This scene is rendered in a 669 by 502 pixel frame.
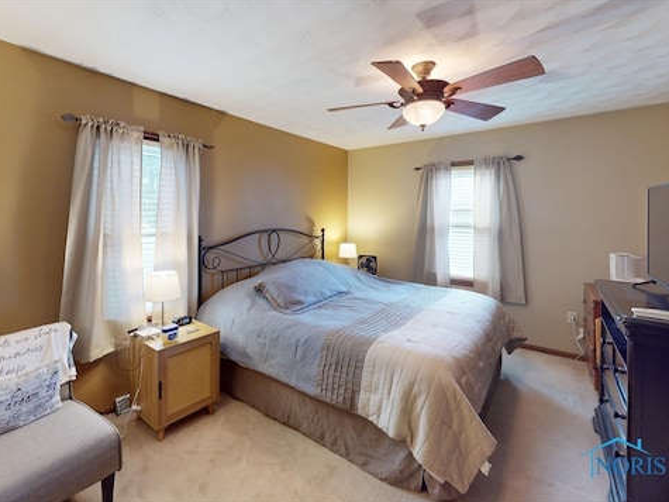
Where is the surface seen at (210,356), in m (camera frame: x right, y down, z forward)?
(-0.92, 0.76, 2.40)

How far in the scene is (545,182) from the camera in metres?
3.94

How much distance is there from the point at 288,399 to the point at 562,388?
94.0 inches

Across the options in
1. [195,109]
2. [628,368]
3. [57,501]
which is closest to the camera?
[57,501]

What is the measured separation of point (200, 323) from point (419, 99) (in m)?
2.20

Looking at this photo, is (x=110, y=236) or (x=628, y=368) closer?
(x=628, y=368)

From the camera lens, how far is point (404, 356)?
1.93m

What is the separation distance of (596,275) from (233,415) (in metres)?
3.69

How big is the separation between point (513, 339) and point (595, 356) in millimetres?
677

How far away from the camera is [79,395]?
2.14m

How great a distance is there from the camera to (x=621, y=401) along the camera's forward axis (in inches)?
74.4

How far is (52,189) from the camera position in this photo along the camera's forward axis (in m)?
1.96

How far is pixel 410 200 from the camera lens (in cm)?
465

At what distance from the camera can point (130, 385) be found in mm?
2405

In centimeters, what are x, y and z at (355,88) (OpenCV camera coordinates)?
(14, -124, 265)

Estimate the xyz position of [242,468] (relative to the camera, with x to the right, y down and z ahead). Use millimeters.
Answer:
(-546, 1265, 1940)

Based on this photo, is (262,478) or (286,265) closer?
(262,478)

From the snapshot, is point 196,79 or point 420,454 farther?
point 196,79

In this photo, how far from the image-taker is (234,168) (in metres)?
3.24

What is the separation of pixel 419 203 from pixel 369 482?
327 cm

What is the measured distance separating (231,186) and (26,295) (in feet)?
6.06

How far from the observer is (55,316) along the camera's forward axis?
6.61 ft

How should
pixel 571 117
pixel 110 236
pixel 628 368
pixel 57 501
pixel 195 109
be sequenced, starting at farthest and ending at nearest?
pixel 571 117
pixel 195 109
pixel 110 236
pixel 628 368
pixel 57 501
